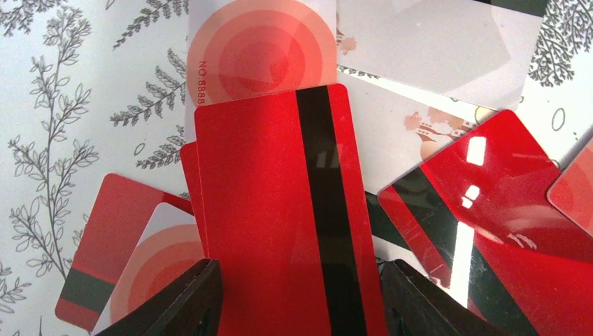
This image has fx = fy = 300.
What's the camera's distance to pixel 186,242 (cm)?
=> 10.2 centimeters
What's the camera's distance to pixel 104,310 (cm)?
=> 10.4 centimeters
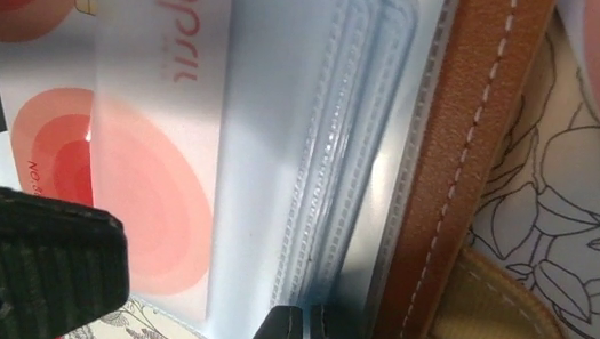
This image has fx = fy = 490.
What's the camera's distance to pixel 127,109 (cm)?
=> 9.9 centimeters
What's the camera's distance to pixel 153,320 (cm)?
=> 15.9 centimeters
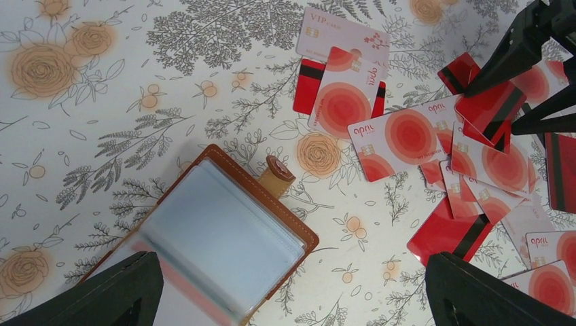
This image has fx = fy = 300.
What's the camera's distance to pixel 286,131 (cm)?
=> 25.0 centimeters
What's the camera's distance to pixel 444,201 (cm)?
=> 26.8 centimeters
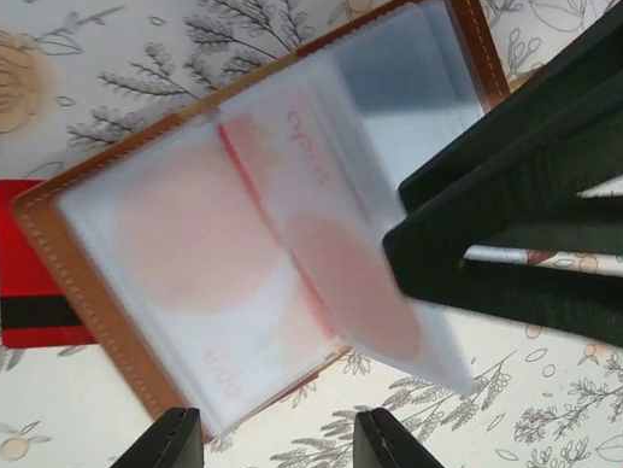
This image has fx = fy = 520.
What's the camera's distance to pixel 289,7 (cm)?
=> 17.3 centimeters
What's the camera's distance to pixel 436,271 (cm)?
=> 10.7 centimeters
